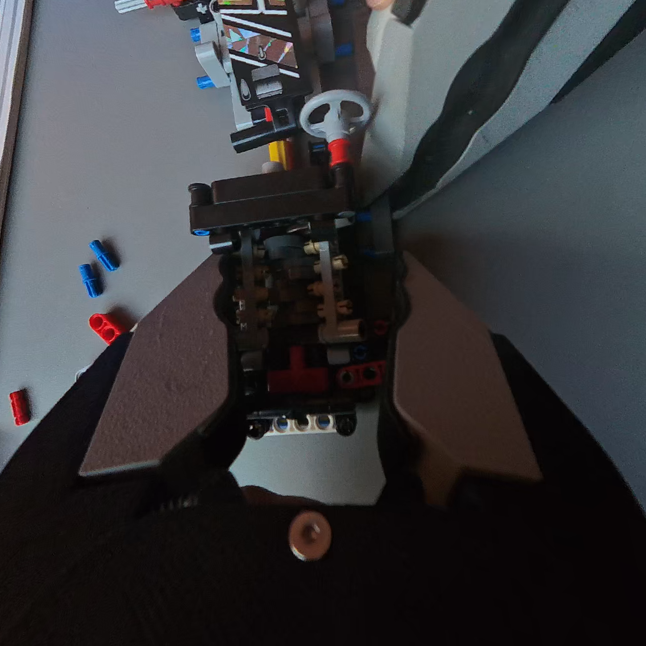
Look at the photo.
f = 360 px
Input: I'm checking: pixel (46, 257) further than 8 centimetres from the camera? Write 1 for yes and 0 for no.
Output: 1
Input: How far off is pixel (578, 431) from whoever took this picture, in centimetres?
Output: Around 7.2 centimetres.
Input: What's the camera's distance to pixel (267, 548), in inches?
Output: 2.1 inches from the camera.
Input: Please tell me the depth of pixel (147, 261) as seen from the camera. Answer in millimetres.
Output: The depth is 165 millimetres.
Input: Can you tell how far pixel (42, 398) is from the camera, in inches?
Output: 6.7 inches or so.
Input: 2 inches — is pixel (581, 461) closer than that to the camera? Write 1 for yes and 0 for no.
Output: 0
